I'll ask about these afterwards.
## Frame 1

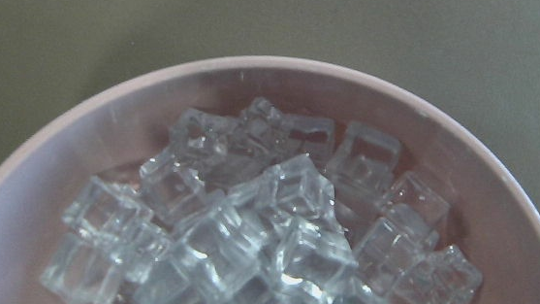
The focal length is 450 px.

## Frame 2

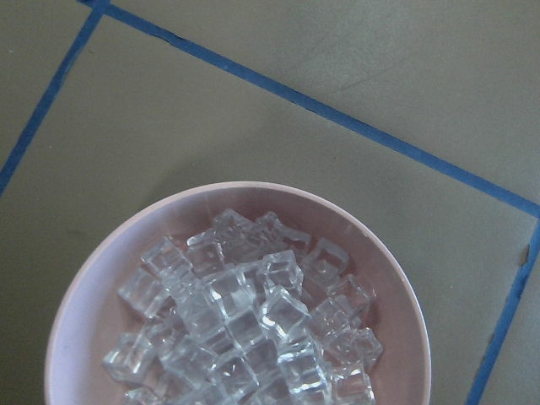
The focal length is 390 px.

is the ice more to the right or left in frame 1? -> left
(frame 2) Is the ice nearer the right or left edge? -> left
